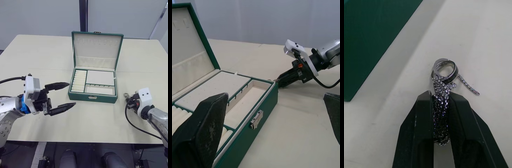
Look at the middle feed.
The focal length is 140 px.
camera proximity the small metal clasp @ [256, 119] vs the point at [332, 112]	the point at [332, 112]
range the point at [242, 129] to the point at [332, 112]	0.147 m
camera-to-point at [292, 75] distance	0.347 m
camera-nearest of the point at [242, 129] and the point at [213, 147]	the point at [213, 147]
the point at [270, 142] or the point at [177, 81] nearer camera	the point at [270, 142]
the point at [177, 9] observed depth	0.293 m
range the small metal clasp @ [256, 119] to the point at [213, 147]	0.154 m
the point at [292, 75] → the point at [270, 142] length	0.175 m
